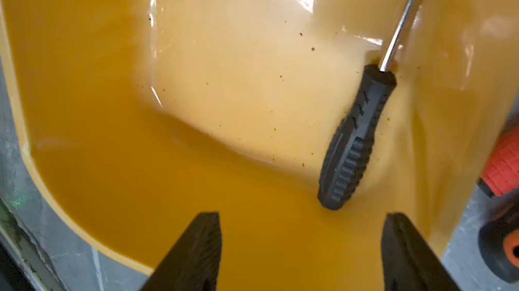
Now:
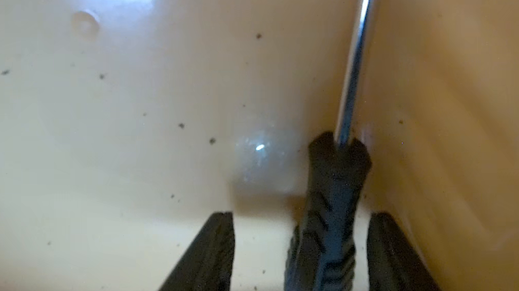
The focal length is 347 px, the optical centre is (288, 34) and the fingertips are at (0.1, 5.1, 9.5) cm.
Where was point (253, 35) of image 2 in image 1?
out of view
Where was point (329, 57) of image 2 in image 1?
[388, 20]
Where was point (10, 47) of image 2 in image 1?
out of view
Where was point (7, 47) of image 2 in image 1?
out of view
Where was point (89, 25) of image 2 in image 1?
out of view
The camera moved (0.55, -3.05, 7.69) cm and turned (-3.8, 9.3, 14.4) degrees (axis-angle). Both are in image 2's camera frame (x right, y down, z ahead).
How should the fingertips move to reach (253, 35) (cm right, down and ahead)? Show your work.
Same point in image 1: out of view, so can't triangulate
Depth ≈ 8.5 cm
Right of the camera = (x - centre x) * depth / focal length = (253 - 288) * 8.5 / 347 = -0.9 cm
Down from the camera = (y - centre y) * depth / focal length = (35 - 34) * 8.5 / 347 = 0.0 cm
From the fingertips = (right, down, depth) - fingertips = (-0.9, 0.0, 8.5) - (0.1, 5.1, 9.5) = (-1.0, -5.1, -1.0) cm
Would the fingertips close on that exact spot? no
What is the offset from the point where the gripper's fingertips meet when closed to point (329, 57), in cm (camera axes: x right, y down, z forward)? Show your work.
Same point in image 1: (388, 20)
Lens distortion: small
Corrected for the turn = (388, 20) rotated by (3.8, -9.3, -14.4) degrees = (321, -19)
Disparity in y = -19 - 57 = -76 px
Pixels from centre = -19 - 34 = -53 px
Depth = (focal length * move down - pixels from centre * move ahead) / disparity = (347 * (-3.05) - (-53) * 7.69) / (-76) = (-1058.35 - (-407.57)) / (-76) = -650.78 / (-76) = 8.6 cm
Right of the camera = (x - centre x) * depth / focal length = (329 - 288) * 8.6 / 347 = 1.0 cm
Down from the camera = (y - centre y) * depth / focal length = (57 - 34) * 8.6 / 347 = 0.6 cm
From the fingertips = (right, down, depth) - fingertips = (1.0, 0.6, 8.6) - (0.1, 5.1, 9.5) = (0.9, -4.5, -0.9) cm
Would the fingertips close on that exact spot? no
